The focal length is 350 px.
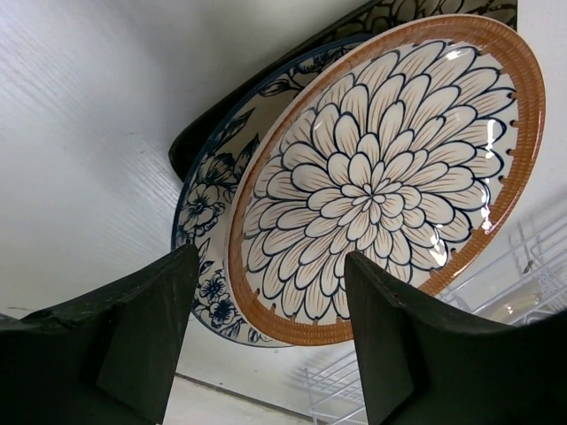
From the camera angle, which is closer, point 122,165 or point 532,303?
point 122,165

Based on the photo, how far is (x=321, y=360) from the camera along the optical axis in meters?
0.43

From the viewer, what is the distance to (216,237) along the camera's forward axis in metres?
0.20

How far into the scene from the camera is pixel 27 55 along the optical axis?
0.488 ft

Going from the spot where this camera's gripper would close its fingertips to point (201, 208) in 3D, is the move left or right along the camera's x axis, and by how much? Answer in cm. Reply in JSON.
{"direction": "left", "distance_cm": 3.5}

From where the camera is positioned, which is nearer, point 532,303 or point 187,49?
point 187,49

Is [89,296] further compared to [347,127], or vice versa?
[347,127]

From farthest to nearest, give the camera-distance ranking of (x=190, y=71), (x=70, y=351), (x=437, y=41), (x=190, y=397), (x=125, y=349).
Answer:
(x=190, y=397), (x=190, y=71), (x=437, y=41), (x=125, y=349), (x=70, y=351)

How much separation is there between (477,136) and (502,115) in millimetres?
19

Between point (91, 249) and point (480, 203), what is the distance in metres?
0.26

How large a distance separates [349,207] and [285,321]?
81 mm

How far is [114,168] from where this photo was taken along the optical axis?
0.633 feet

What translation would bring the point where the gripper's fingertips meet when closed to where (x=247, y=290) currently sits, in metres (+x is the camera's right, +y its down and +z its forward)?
(-0.013, 0.023, 0.036)

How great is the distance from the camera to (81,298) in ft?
0.29

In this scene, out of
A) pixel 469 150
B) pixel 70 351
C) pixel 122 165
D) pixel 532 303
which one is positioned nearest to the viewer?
pixel 70 351

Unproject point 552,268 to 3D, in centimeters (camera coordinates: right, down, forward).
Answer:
(36.4, 7.2, 46.6)

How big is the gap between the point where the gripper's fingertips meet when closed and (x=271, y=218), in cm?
4.2

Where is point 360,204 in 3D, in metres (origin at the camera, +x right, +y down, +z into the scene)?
(0.047, -0.007, 0.216)

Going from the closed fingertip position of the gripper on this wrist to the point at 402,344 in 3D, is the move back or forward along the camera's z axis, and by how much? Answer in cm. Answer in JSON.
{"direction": "back", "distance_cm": 7.5}

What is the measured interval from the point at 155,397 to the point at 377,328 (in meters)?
0.07

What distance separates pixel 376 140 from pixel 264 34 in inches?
3.18

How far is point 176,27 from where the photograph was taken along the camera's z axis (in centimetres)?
15.8

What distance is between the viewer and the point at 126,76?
16.5 cm

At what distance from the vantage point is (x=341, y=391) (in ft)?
1.72

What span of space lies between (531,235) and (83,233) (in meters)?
0.44

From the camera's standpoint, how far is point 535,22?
214 millimetres

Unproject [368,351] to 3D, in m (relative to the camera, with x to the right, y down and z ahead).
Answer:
(0.026, 0.041, 0.105)
